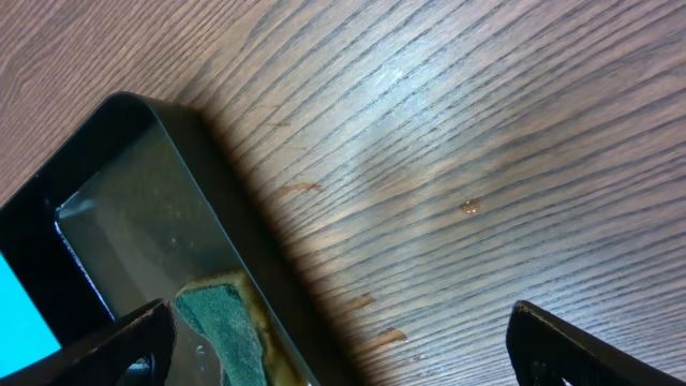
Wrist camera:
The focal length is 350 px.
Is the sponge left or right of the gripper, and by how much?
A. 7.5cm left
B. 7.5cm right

A. 7.5cm left

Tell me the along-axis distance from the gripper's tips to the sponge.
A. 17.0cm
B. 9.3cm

B. 9.3cm

